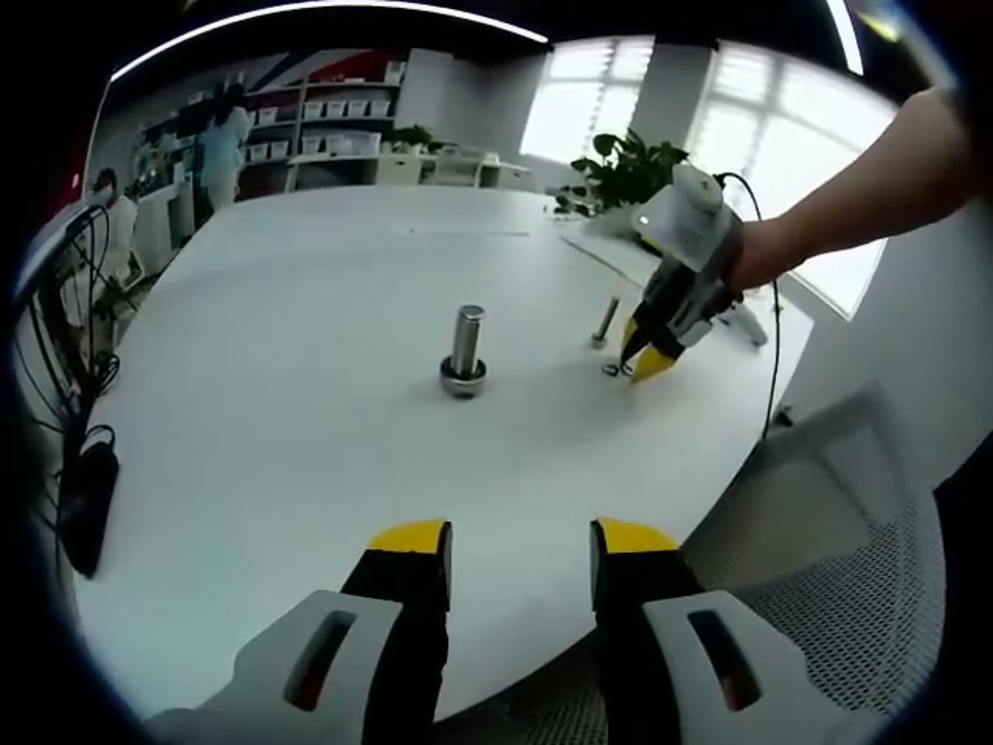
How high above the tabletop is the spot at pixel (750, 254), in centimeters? Its height is 16.8 cm.
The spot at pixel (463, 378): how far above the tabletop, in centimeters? Its height is 1.8 cm.
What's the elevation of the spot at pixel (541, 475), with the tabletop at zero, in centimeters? It's 0.0 cm up.
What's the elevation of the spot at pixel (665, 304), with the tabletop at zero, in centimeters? It's 7.9 cm up.
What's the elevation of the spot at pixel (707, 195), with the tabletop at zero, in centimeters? Its height is 19.3 cm.
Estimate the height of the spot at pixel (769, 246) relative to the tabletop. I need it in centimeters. Its height is 18.4 cm.
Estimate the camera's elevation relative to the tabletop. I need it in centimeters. It's 17.9 cm up.
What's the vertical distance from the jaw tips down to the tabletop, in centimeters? I'd estimate 6.3 cm.
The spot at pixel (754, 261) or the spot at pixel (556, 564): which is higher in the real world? It's the spot at pixel (754, 261).
